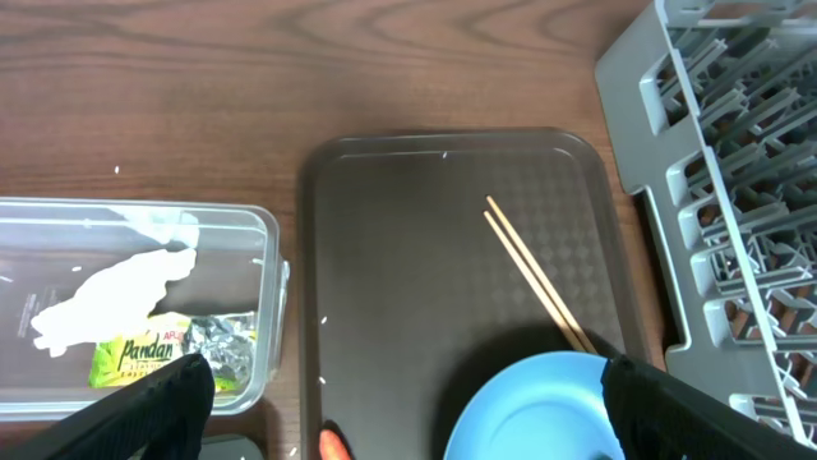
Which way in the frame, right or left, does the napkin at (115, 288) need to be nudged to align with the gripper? Right.
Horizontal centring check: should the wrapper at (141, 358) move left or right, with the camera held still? Right.
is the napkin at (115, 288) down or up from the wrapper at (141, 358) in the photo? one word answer Up.
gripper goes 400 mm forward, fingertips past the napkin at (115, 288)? Yes.
